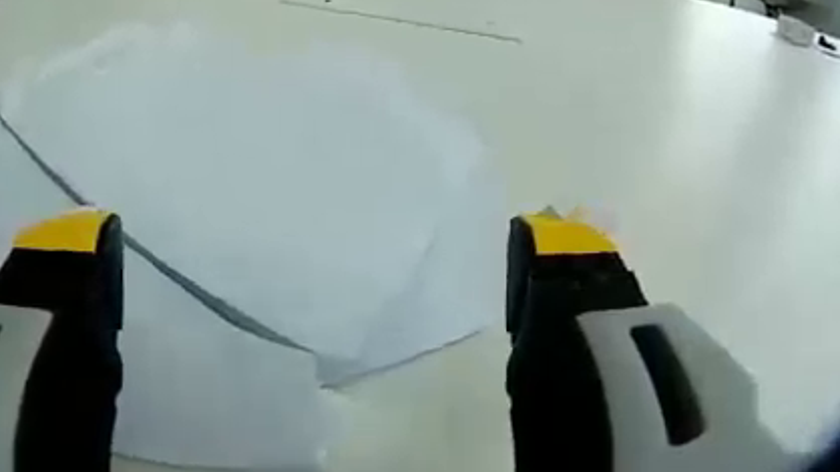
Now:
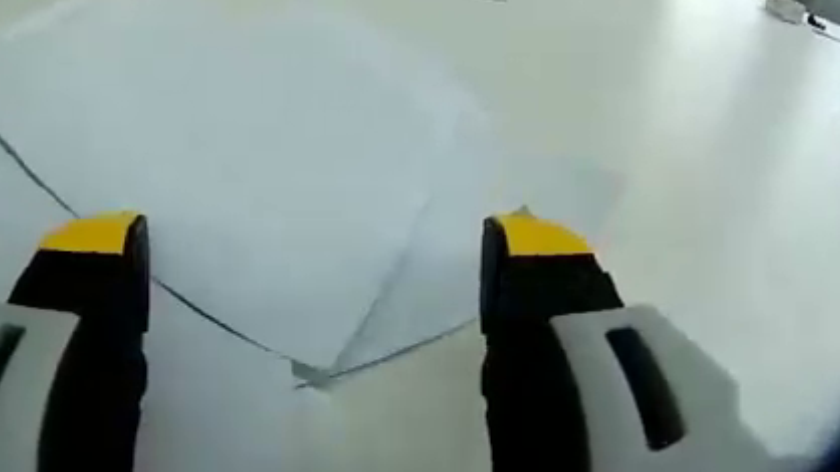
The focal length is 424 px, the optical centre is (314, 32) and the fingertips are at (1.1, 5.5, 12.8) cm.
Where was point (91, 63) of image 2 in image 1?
[129, 102]
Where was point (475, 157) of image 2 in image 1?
[483, 191]
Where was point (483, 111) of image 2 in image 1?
[492, 149]
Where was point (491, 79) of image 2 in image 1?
[501, 119]
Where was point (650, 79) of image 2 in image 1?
[655, 113]
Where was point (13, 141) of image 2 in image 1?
[60, 171]
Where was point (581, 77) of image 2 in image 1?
[588, 114]
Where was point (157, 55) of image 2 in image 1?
[191, 96]
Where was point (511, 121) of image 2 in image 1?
[518, 158]
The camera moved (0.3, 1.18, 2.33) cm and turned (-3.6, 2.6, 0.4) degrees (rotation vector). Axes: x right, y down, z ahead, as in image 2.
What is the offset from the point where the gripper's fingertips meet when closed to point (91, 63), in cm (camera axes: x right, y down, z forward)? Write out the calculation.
In image 1: (129, 102)
Lens distortion: too large to triangulate
Depth ≈ 23.8 cm
Right of the camera ≈ -14.0 cm
Down from the camera ≈ 1.9 cm
Offset = (right, down, depth) − fingertips = (-14.0, 1.9, 23.8) − (1.1, 5.5, 12.8) = (-15.1, -3.6, 11.0) cm
Between the fingers? no
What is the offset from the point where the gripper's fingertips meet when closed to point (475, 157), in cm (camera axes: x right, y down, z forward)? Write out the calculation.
In image 1: (483, 191)
Lens distortion: too large to triangulate
Depth ≈ 16.8 cm
Right of the camera ≈ 6.9 cm
Down from the camera ≈ 5.4 cm
Offset = (right, down, depth) − fingertips = (6.9, 5.4, 16.8) − (1.1, 5.5, 12.8) = (5.8, -0.1, 4.0) cm
Between the fingers? no
